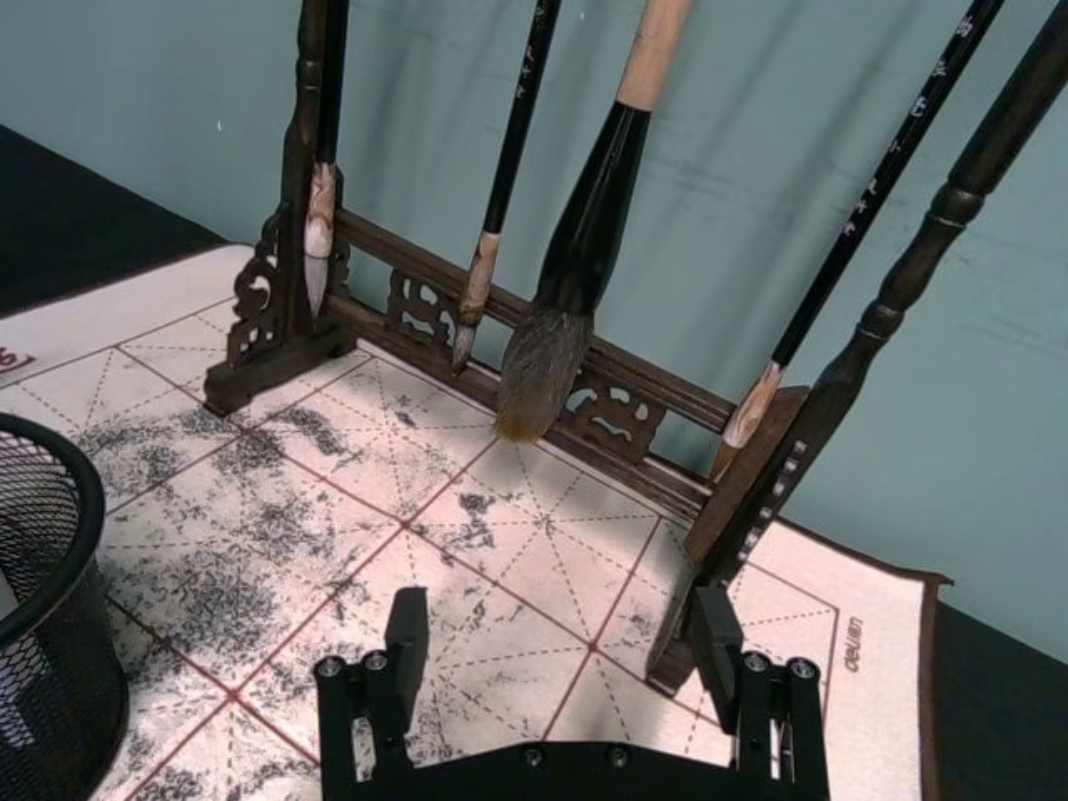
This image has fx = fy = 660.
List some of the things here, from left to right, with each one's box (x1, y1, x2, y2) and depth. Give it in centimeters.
- black mesh pen holder: [0, 414, 128, 801], 16.5 cm
- white calligraphy practice mat: [0, 247, 940, 801], 27.3 cm
- dark wooden brush stand: [205, 0, 1068, 694], 34.0 cm
- large calligraphy brush: [452, 0, 561, 372], 26.5 cm
- large calligraphy brush: [496, 0, 691, 441], 24.7 cm
- large calligraphy brush: [709, 0, 1003, 482], 18.1 cm

